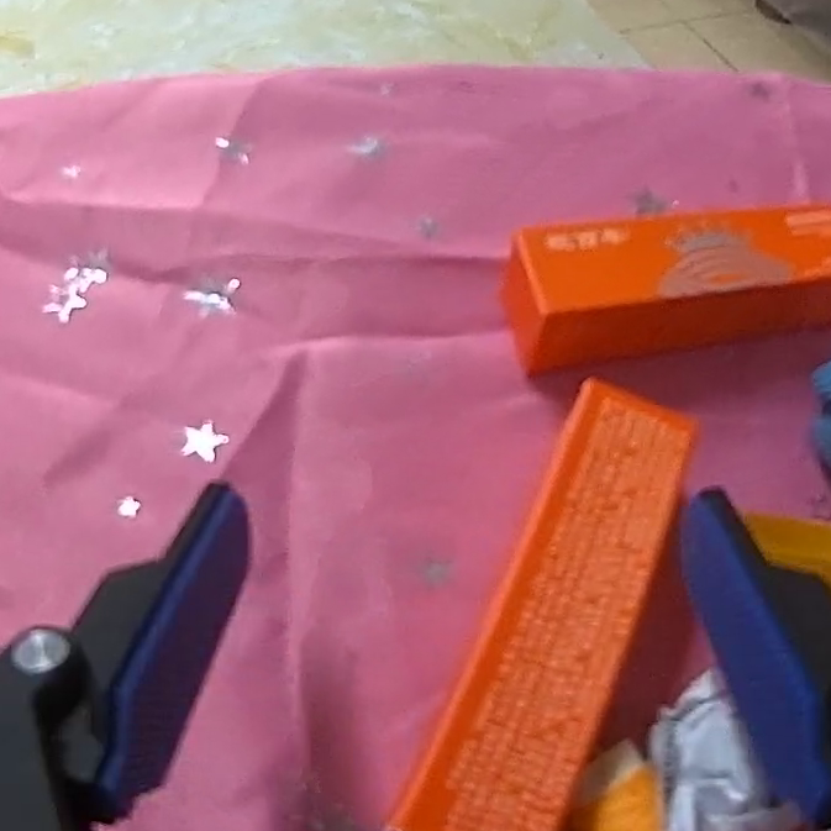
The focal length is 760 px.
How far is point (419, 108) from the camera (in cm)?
21.8
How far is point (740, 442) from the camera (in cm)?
16.7
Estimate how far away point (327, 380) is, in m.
0.166
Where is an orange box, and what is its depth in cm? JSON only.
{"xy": [626, 288], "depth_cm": 15.9}
